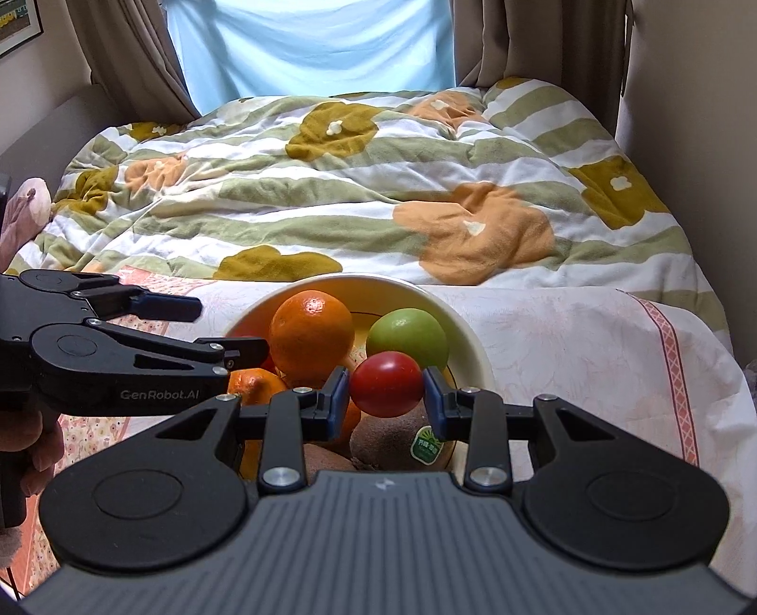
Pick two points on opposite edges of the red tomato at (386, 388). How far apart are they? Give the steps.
Physical span ≈ 2.7 cm
Endpoints: (386, 351), (386, 417)
Apparent span = 417 − 351 = 66 px
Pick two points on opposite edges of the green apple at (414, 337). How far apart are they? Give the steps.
Physical span ≈ 4.8 cm
Endpoints: (371, 327), (448, 346)
Apparent span = √((448 − 371)² + (346 − 327)²) = 79 px
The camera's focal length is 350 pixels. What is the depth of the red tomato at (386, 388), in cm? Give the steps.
Distance from the camera = focal length × physical span ÷ apparent span = 350 × 2.7 ÷ 66 = 14.3 cm
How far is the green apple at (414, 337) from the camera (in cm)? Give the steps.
Distance from the camera = focal length × physical span ÷ apparent span = 350 × 4.8 ÷ 79 = 21.3 cm
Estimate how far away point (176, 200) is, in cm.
75.3
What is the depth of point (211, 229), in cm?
70.6
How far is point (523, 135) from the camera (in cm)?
81.3
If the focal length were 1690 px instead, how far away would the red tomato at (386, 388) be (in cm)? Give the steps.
Distance from the camera = focal length × physical span ÷ apparent span = 1690 × 2.7 ÷ 66 = 69.1 cm
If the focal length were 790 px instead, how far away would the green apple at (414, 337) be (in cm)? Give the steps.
Distance from the camera = focal length × physical span ÷ apparent span = 790 × 4.8 ÷ 79 = 48.0 cm
